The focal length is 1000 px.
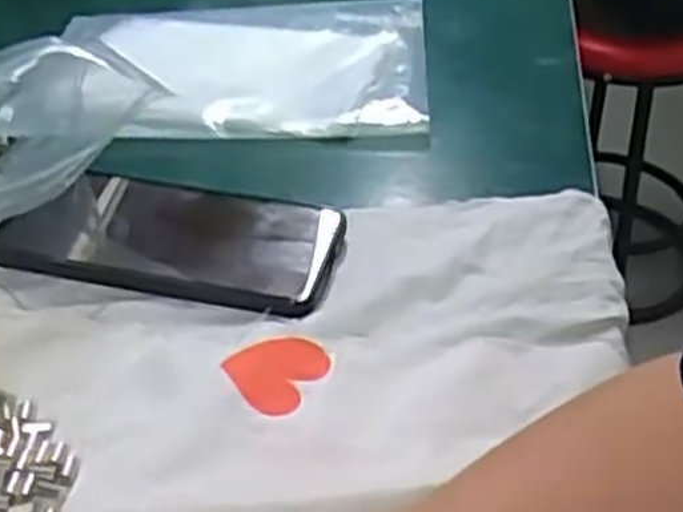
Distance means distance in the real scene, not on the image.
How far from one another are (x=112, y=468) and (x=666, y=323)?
1414 millimetres

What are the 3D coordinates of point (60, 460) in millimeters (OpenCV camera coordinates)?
(-107, 78, 381)

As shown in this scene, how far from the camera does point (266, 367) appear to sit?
415mm

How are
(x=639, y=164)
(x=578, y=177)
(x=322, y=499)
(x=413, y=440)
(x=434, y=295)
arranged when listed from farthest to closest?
(x=639, y=164)
(x=578, y=177)
(x=434, y=295)
(x=413, y=440)
(x=322, y=499)

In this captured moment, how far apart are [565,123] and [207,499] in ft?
1.16

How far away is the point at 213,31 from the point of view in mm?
701

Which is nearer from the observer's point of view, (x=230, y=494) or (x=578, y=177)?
(x=230, y=494)

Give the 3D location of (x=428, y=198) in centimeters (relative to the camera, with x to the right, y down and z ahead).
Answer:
(4.6, -3.0, 52.9)

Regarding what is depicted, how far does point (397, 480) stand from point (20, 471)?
14.2 cm

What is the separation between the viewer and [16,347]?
17.10 inches

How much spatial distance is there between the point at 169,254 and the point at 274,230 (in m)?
0.05

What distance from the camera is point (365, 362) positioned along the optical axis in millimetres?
421

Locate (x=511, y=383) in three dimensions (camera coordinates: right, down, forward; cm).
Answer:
(7.0, 5.2, 40.8)

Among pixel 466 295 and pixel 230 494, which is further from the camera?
pixel 466 295

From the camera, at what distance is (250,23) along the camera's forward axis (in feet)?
2.33

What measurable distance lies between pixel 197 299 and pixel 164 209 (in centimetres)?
6.8

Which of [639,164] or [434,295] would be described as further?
[639,164]

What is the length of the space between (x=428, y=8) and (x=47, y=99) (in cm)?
28.6

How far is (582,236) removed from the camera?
49.9cm

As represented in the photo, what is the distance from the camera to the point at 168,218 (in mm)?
499

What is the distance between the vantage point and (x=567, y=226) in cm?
50.7

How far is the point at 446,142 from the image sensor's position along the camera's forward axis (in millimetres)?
580

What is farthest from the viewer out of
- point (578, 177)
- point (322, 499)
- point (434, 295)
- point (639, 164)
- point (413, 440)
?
point (639, 164)
